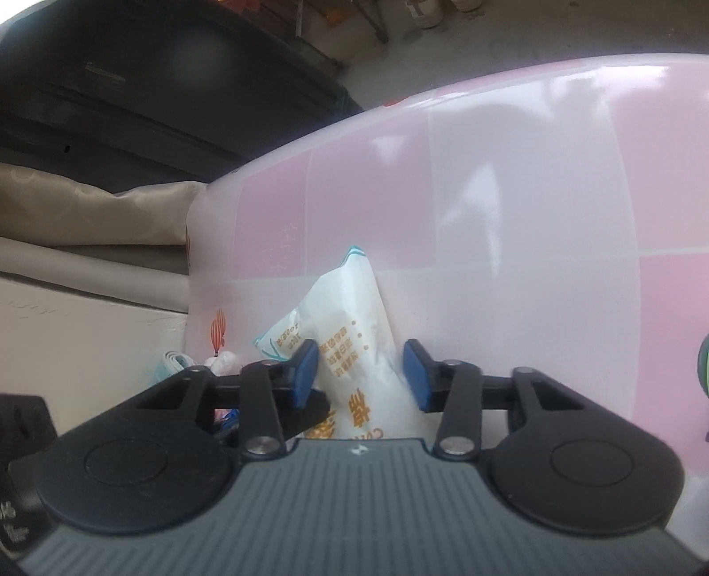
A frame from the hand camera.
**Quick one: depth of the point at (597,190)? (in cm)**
11.7

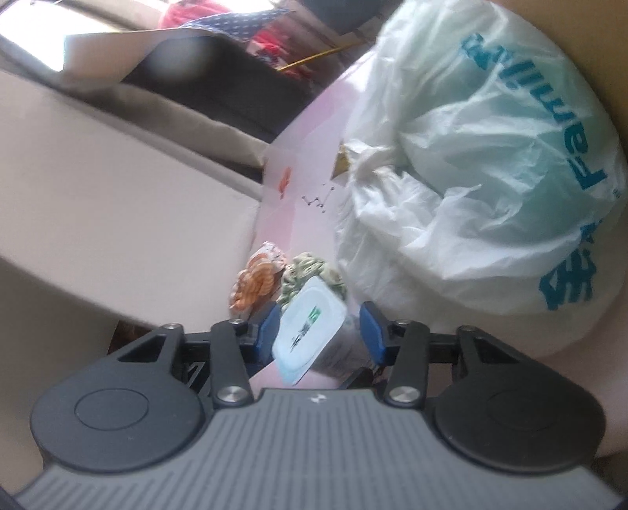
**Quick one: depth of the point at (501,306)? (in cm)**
11.1

